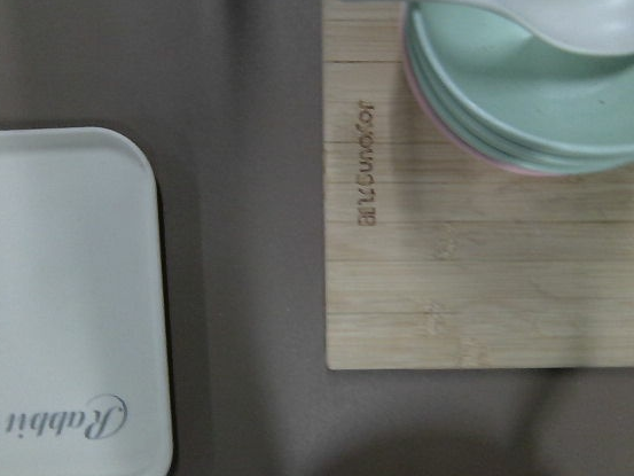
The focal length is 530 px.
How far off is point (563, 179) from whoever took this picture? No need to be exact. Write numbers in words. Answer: Thirty centimetres.
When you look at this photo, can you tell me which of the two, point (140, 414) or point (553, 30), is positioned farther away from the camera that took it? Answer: Point (140, 414).
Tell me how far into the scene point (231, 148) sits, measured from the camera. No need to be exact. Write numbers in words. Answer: Thirty-one centimetres.
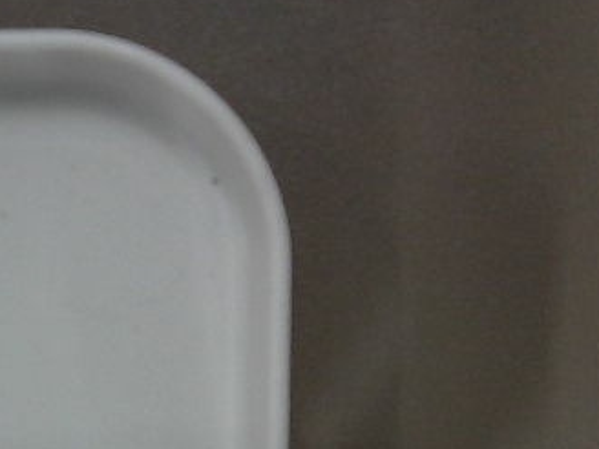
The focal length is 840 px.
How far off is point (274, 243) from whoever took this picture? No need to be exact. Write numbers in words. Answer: Fourteen centimetres.
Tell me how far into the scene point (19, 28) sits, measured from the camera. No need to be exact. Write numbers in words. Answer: Thirteen centimetres.
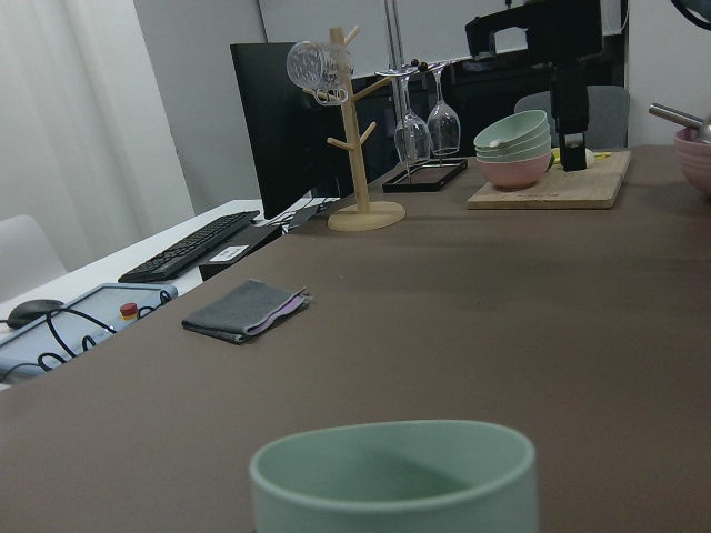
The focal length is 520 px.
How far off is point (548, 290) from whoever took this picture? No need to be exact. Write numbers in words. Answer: Sixty centimetres.
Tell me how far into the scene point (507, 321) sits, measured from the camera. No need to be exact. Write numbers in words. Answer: Fifty-five centimetres.
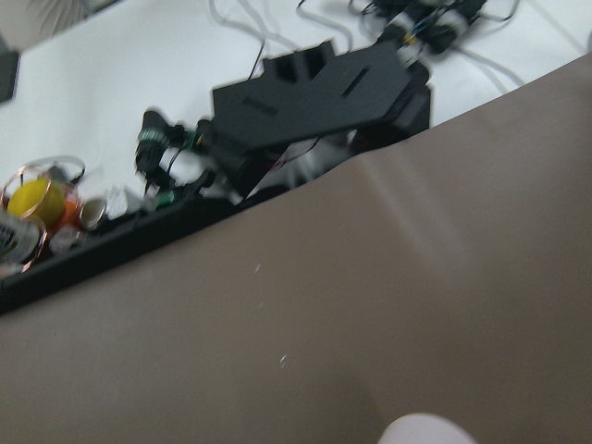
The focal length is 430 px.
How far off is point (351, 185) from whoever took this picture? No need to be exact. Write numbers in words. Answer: Forty-five centimetres.
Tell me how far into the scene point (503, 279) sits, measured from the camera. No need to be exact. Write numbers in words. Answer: Forty centimetres.
